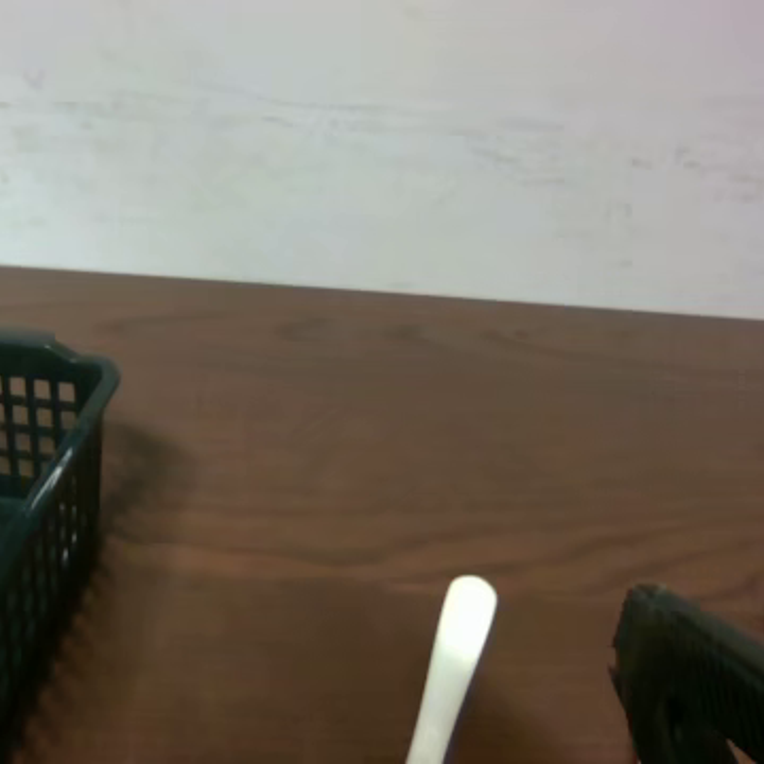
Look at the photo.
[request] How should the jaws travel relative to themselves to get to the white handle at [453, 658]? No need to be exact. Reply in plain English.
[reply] Approximately 0.07 m to the right, 0.15 m down and 0.14 m forward.
